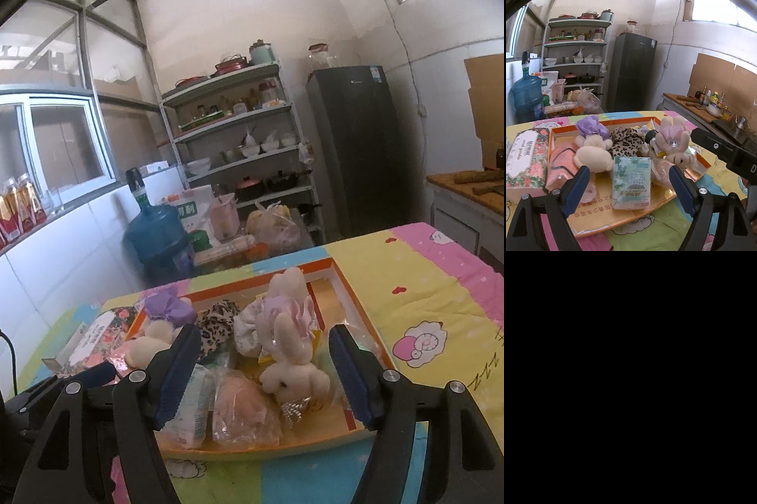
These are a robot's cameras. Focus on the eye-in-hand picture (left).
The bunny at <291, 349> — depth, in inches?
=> I'd say 5.8in.
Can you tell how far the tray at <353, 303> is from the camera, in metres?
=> Its depth is about 0.231m.
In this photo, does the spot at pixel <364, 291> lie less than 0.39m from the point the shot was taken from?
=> yes
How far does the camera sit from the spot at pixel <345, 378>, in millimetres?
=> It's about 82mm away.
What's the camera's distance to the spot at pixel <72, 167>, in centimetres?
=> It's about 81.7cm away.
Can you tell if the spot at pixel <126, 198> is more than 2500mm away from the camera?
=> no
